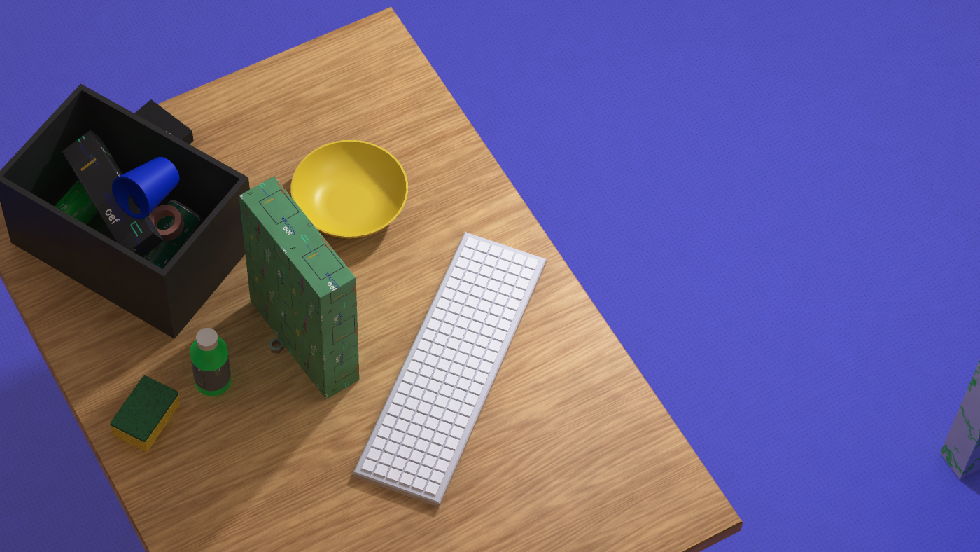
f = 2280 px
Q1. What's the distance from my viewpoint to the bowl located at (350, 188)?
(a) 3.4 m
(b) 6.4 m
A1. (a)

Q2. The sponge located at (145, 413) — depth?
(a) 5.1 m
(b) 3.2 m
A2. (b)

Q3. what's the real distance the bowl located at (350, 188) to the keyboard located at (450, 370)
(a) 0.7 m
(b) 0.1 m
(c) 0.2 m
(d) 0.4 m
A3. (d)

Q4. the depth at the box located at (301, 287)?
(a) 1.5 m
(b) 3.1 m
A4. (b)

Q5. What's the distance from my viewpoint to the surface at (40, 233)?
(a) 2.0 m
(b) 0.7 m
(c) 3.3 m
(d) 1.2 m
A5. (c)

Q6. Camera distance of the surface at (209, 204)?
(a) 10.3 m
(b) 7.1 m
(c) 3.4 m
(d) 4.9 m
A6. (c)

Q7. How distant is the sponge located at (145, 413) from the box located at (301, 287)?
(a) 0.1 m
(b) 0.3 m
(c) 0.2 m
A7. (b)

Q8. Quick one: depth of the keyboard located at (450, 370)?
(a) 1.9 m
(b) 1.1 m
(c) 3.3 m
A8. (c)

